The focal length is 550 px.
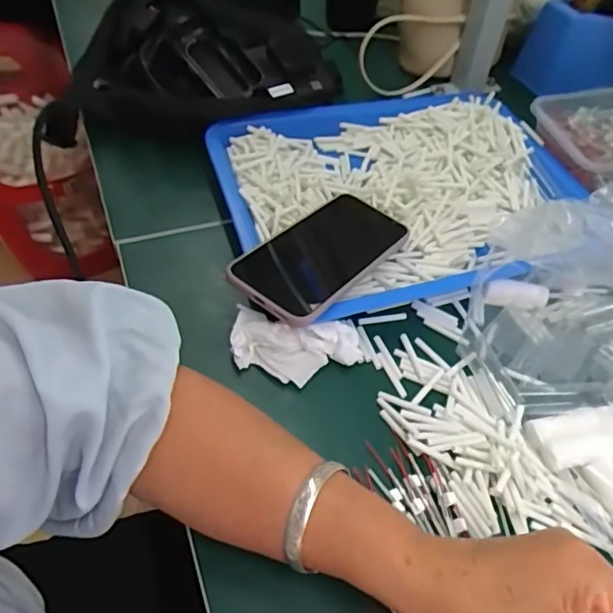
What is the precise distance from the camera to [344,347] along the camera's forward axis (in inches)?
15.60

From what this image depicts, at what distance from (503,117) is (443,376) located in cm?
30.4

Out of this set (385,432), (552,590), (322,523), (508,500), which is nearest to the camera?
(552,590)

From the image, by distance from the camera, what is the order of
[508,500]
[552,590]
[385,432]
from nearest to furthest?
[552,590]
[508,500]
[385,432]

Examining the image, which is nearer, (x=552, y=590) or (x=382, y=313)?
(x=552, y=590)

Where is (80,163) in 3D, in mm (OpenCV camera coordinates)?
(-433, -275, 1095)

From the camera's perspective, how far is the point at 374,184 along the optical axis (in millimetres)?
502

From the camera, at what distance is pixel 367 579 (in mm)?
258

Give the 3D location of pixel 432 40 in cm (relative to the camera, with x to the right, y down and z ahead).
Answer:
(13.9, -28.9, 60.5)

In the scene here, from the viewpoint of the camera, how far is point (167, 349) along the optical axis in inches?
11.97

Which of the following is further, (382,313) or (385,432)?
(382,313)

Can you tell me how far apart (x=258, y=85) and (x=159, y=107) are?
0.09 metres

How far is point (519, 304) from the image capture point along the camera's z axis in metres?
0.43

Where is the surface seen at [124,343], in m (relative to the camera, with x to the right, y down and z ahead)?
(-0.102, 0.021, 0.316)

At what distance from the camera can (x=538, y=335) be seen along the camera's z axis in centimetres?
41.3

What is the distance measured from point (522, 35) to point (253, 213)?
1.446ft

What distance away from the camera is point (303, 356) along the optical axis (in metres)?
0.39

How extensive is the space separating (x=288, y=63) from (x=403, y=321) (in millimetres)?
272

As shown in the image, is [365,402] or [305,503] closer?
[305,503]

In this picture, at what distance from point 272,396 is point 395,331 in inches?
4.31

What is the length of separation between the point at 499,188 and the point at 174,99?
0.31m

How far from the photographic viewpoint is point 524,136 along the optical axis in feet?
1.79

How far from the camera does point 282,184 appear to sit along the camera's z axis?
0.47 meters
